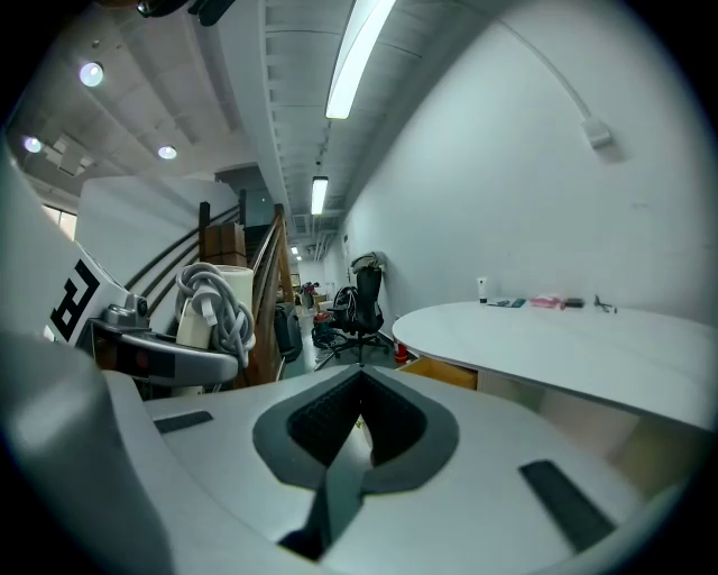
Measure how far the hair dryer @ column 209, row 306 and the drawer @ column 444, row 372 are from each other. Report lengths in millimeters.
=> 626 mm
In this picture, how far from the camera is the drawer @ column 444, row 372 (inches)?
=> 19.7 in
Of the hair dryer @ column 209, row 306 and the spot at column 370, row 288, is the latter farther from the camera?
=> yes
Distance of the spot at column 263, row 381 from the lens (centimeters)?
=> 72.4 cm
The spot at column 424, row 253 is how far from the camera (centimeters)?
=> 120.8 cm
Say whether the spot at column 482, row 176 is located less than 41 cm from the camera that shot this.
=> no
